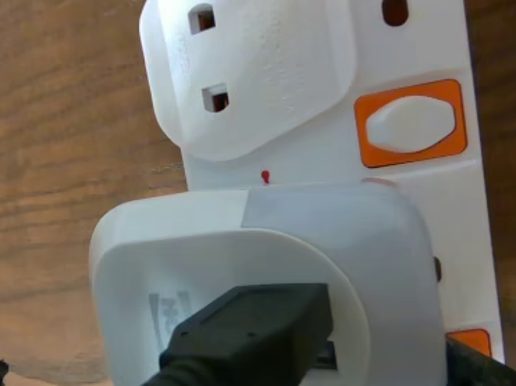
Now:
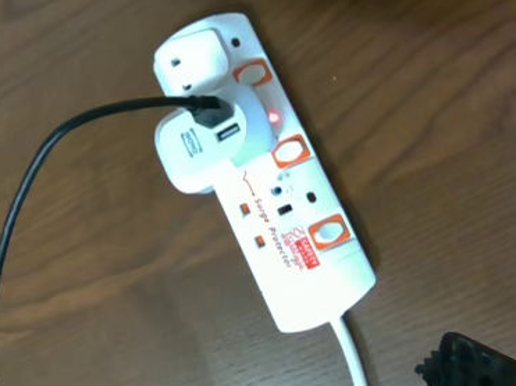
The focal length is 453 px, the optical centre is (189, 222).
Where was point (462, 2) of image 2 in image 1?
out of view
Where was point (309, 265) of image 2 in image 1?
out of view
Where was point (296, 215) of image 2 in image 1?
out of view
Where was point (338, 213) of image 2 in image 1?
out of view
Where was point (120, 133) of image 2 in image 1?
[65, 125]
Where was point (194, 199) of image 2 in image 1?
hidden
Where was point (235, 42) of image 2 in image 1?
[395, 0]
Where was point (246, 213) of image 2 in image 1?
out of view
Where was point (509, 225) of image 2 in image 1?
out of view
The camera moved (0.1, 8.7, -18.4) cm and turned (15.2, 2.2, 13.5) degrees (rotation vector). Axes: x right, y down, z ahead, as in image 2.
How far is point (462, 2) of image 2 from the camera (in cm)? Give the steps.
Same point in image 1: out of view, so can't triangulate
Depth ≈ 26.6 cm
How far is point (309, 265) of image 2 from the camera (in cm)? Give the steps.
Same point in image 1: out of view, so can't triangulate
Depth ≈ 27.1 cm
